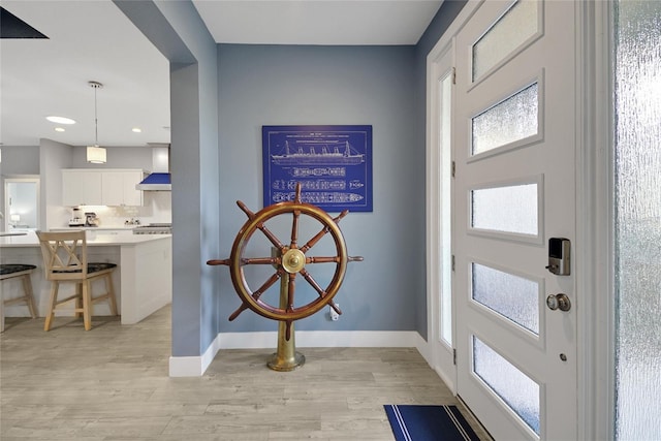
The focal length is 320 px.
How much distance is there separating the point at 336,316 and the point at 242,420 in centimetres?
97

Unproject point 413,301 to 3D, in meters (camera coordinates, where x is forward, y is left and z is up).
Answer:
(2.41, -0.62, -0.61)

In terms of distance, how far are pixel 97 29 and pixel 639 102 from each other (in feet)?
9.66

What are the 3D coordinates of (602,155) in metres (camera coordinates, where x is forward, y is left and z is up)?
(0.87, -0.74, 0.18)

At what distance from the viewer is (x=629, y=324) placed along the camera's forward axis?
0.86m

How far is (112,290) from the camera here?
3154 mm

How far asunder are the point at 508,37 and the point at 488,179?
0.56 m

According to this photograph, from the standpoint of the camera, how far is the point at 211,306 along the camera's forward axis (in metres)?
2.21

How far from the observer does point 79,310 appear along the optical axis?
9.17ft

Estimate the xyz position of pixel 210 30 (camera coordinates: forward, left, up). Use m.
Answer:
(2.15, 0.81, 1.27)

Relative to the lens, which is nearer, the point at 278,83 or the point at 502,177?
the point at 502,177

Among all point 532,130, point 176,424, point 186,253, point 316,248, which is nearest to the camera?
point 532,130

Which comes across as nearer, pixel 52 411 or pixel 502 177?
pixel 502 177

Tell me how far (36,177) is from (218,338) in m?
5.62

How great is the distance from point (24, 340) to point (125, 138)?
12.3 ft

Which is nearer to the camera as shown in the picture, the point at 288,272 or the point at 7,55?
the point at 288,272

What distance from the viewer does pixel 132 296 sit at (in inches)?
116

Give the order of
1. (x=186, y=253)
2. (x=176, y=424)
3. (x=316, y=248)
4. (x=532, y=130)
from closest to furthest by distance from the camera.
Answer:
(x=532, y=130) → (x=176, y=424) → (x=186, y=253) → (x=316, y=248)

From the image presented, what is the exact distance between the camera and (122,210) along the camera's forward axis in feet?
19.6

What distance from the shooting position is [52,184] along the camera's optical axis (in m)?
5.46

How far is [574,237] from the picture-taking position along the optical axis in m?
0.95

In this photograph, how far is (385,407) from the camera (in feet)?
5.47

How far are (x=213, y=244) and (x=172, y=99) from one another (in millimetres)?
961
